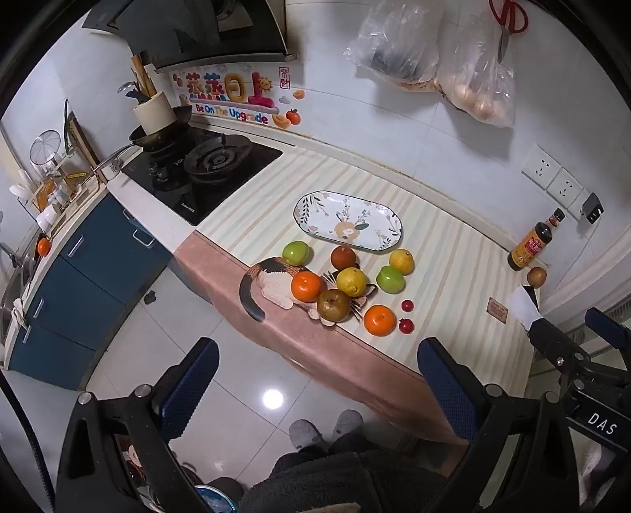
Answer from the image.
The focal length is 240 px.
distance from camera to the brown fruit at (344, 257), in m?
0.512

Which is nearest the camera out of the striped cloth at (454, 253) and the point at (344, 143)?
striped cloth at (454, 253)

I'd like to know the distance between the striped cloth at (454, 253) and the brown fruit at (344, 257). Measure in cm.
32.2

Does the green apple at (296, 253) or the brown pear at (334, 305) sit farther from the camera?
green apple

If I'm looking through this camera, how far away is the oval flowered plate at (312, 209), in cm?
63.1

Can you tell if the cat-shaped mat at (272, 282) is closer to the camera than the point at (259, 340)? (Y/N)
Y.

